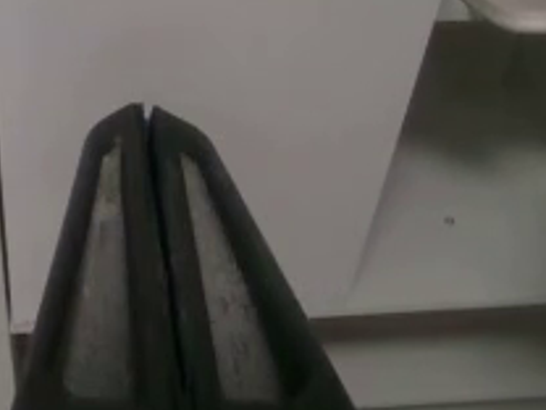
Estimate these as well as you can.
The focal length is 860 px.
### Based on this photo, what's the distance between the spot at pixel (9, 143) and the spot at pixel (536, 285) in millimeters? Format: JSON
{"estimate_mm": 506}

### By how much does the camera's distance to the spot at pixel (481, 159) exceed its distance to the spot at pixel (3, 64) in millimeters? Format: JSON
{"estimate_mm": 436}

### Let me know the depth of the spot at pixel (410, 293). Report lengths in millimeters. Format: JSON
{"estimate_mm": 813}

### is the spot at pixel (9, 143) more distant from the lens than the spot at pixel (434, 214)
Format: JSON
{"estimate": false}

